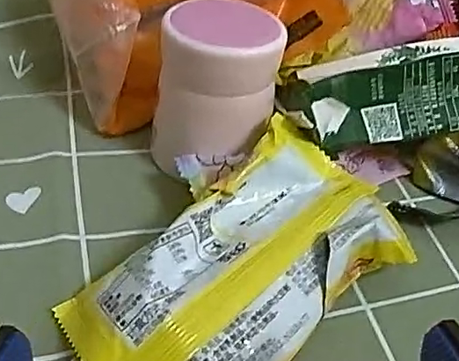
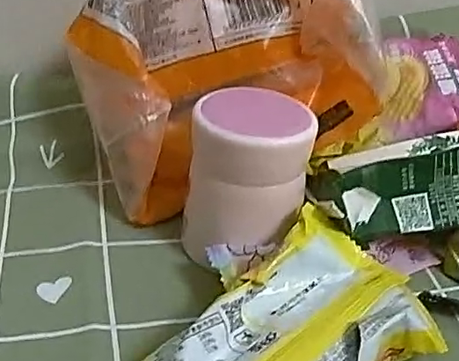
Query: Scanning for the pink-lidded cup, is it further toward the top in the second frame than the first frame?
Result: No.
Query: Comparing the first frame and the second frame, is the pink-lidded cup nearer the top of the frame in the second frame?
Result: No.
